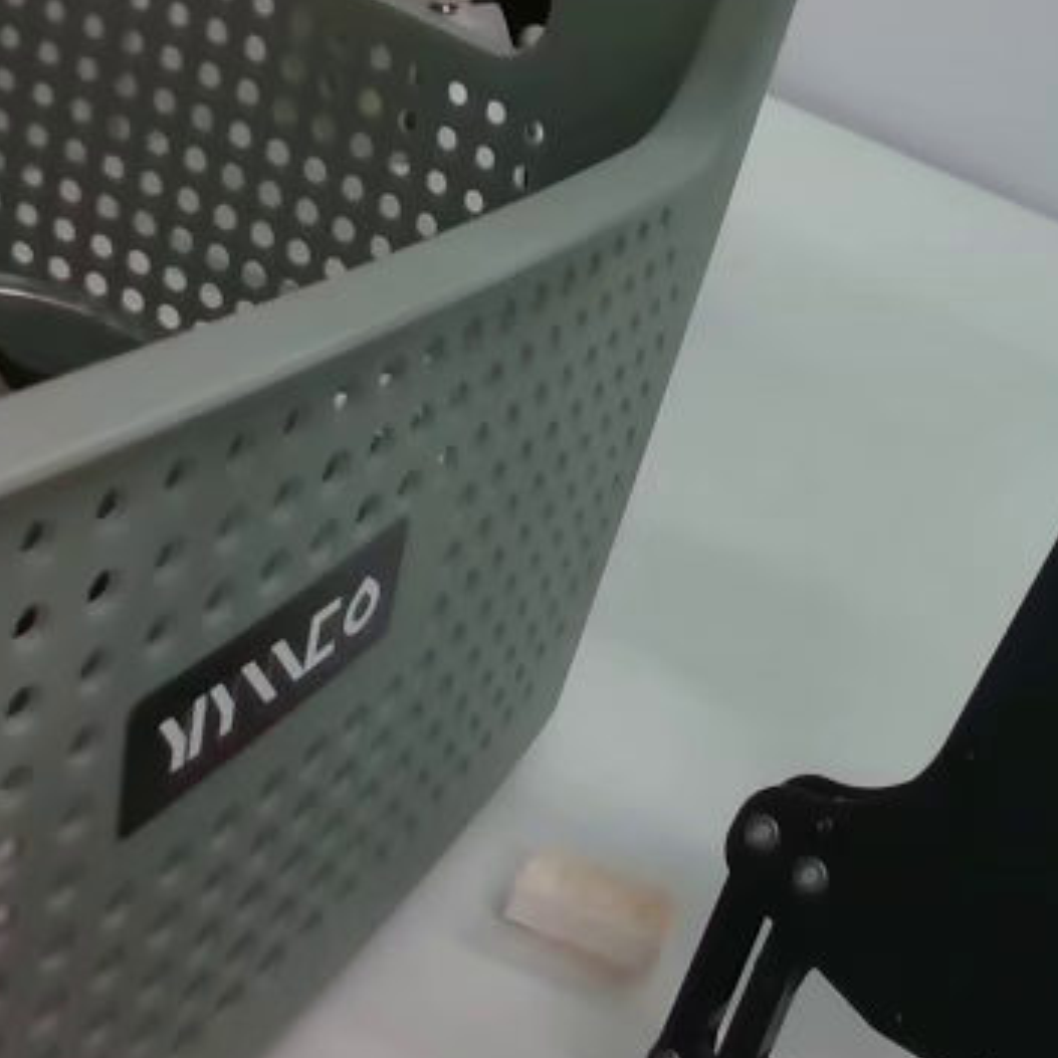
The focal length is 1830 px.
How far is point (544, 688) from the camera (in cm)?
37.6
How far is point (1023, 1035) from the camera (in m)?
0.262
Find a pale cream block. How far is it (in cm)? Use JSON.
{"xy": [583, 908], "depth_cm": 35.1}
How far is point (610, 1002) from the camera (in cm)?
34.7
